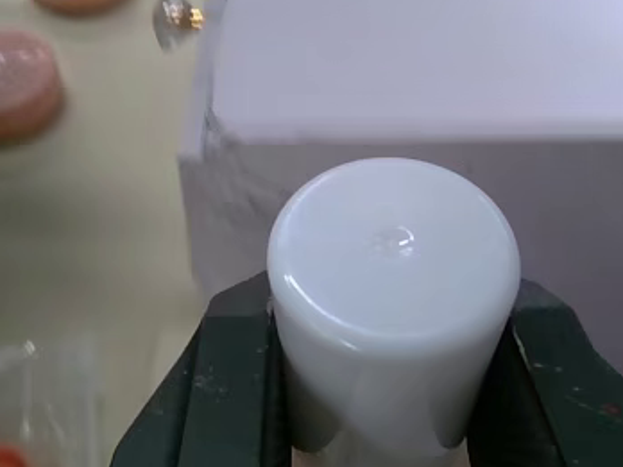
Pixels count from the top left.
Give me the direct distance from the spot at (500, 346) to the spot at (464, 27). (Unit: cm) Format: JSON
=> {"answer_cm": 10.2}
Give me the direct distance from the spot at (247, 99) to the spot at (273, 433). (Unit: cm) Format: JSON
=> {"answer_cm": 8.8}
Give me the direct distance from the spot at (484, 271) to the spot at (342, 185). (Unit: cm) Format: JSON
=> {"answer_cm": 2.0}
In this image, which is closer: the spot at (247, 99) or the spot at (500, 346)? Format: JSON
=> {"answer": "spot at (500, 346)"}
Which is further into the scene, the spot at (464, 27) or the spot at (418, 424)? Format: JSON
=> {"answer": "spot at (464, 27)"}
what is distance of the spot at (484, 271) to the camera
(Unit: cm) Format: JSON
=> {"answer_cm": 7.3}
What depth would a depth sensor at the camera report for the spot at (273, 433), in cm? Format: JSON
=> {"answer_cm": 6.6}
